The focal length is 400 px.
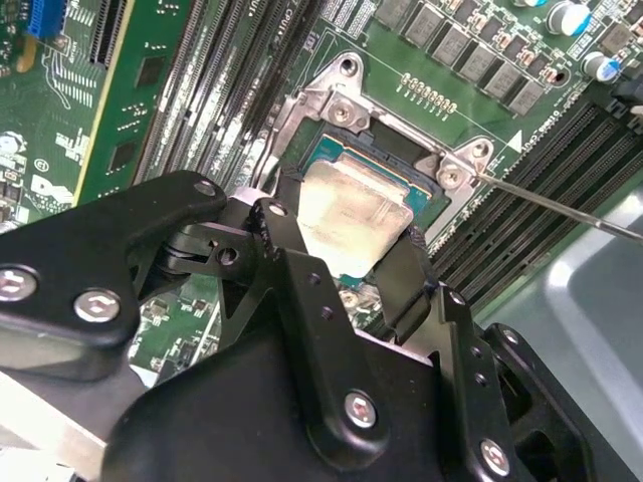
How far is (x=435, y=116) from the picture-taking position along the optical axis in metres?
0.137

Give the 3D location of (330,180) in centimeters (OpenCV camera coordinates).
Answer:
(0.4, -2.0, 13.7)

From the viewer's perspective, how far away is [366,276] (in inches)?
6.79

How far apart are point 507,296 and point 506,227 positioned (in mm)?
40

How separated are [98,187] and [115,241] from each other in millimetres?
64

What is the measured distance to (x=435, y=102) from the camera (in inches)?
5.29

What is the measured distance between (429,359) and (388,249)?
6.2cm

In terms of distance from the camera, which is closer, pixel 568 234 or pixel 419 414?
pixel 419 414

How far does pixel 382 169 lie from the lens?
14.0 centimetres

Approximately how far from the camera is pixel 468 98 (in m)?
0.134

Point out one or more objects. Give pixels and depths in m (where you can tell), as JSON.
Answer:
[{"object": "cpu", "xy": [353, 213], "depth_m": 0.144}, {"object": "thin wire locking lever", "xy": [563, 207]}]

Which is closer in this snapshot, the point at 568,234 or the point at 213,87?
the point at 213,87

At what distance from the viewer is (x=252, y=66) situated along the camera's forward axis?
0.419 feet

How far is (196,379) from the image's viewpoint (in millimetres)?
61

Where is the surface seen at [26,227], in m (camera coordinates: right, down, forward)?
(-0.049, -0.002, 0.066)

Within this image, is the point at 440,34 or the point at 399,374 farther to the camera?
the point at 440,34

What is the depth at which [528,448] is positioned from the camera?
91 millimetres
